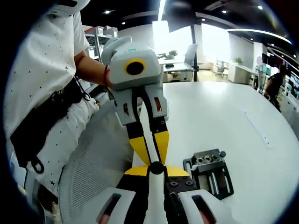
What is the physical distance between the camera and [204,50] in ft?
10.069

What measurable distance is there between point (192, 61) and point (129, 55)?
83.9cm

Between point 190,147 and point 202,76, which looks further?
point 202,76

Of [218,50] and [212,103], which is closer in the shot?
[212,103]

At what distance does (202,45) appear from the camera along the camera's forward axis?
2933 millimetres

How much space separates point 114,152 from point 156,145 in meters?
0.227

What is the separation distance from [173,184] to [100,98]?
1990 millimetres

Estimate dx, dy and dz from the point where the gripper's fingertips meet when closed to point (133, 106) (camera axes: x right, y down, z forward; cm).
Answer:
(-3.6, -8.0, 2.5)

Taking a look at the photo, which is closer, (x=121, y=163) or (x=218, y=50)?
(x=121, y=163)

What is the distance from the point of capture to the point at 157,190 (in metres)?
0.217

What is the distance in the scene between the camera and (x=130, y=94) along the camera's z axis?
6.06 inches

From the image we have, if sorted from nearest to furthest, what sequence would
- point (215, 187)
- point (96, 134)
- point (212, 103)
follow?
point (215, 187)
point (96, 134)
point (212, 103)

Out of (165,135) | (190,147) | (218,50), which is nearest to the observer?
(165,135)

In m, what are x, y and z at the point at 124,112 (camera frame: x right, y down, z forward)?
(-0.043, -0.009, 0.145)

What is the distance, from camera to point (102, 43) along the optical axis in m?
2.012

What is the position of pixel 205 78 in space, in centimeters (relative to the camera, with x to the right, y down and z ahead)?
(172.8, -132.6, 281.9)

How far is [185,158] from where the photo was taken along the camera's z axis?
280mm

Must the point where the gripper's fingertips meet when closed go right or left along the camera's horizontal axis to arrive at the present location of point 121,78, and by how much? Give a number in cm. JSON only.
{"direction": "left", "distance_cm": 4.9}

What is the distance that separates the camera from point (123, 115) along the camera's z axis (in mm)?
143

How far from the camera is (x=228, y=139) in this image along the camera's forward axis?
0.966ft

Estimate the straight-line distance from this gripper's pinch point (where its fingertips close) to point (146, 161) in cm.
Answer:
1.4

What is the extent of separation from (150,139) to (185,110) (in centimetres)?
22.9

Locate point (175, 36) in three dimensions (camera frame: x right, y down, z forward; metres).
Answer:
(0.861, -3.235, 2.883)

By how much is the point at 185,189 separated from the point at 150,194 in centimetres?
21.6

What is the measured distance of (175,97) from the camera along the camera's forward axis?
58.1 cm

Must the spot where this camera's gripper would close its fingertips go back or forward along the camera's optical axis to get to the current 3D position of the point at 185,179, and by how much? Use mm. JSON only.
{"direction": "back", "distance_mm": 53}

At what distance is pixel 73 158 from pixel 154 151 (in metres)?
0.250
